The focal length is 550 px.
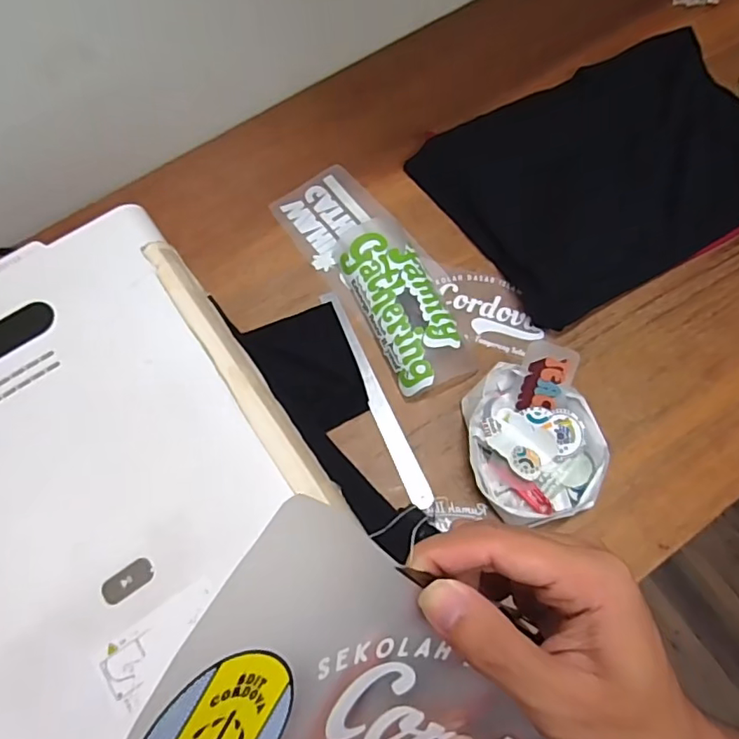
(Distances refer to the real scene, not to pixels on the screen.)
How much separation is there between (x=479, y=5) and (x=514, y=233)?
0.538m

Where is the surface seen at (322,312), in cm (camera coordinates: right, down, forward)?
(-6.9, -8.3, 79.6)

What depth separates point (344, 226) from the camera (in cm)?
84.0

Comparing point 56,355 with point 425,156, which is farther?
point 425,156

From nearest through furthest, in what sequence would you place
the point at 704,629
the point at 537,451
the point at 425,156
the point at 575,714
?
the point at 575,714 → the point at 537,451 → the point at 425,156 → the point at 704,629

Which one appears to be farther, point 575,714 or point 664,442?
point 664,442

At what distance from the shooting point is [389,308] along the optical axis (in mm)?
754

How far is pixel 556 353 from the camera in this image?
0.685 metres

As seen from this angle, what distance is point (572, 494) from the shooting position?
2.240ft

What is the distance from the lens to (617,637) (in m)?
0.191

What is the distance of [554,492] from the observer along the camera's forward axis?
0.680 metres

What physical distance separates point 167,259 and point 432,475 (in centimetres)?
42.0

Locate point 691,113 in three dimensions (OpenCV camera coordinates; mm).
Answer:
(482, -382, 819)

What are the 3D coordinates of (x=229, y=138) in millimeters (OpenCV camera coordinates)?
(-231, -381, 903)

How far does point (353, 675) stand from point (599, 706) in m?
0.085

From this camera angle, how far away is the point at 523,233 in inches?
31.46

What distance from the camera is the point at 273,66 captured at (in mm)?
876

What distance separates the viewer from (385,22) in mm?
956

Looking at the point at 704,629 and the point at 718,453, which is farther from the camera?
the point at 704,629

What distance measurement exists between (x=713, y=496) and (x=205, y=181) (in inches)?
33.75

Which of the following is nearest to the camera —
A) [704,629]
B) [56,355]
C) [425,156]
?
[56,355]

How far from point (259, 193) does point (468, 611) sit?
2.607 ft

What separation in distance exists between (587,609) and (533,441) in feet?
1.688
